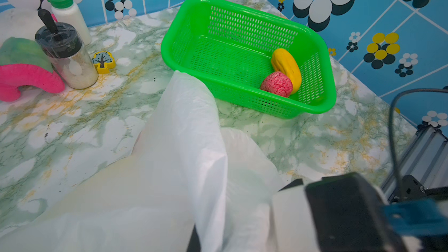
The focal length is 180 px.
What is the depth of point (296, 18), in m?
0.715
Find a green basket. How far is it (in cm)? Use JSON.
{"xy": [222, 40], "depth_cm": 53.9}
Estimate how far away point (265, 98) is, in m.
0.347
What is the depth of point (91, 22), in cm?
51.0
